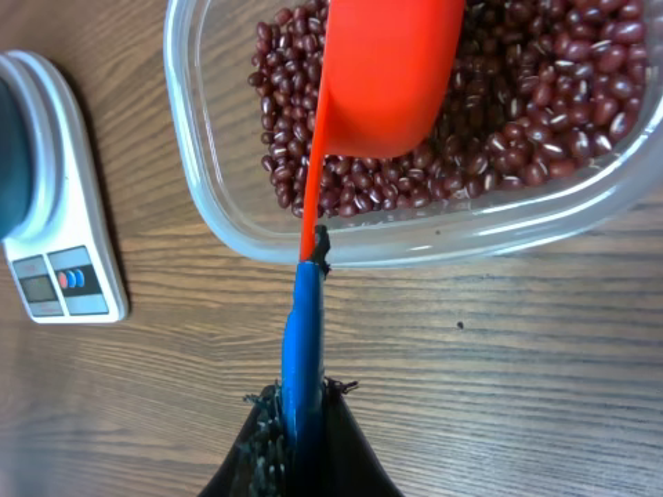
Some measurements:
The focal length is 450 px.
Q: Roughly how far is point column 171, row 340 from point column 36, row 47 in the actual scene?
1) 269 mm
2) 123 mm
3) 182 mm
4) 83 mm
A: 1)
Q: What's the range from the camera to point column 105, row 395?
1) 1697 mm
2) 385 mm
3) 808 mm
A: 2)
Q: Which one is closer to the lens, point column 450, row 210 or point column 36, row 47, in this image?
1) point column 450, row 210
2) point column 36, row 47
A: 1)
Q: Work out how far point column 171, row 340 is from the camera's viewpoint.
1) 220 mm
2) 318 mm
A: 2)
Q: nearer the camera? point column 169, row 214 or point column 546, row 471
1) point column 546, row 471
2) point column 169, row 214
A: 1)
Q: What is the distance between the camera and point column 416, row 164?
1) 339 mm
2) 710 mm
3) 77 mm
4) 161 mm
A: 4)
